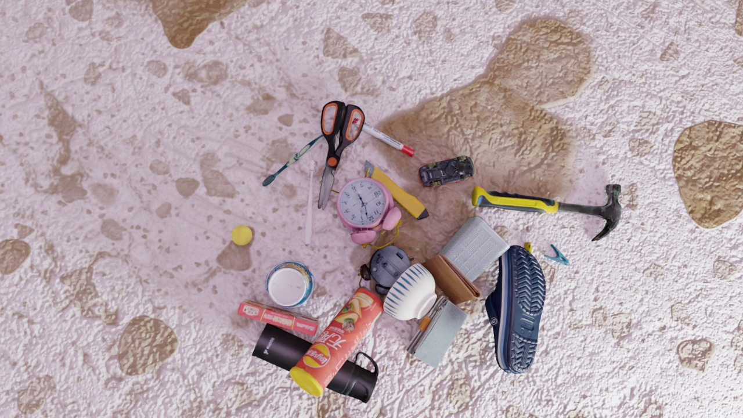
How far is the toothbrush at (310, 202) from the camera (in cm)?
109.4
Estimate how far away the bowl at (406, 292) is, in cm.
103.9
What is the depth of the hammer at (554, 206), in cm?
113.3
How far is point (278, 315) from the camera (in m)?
1.026
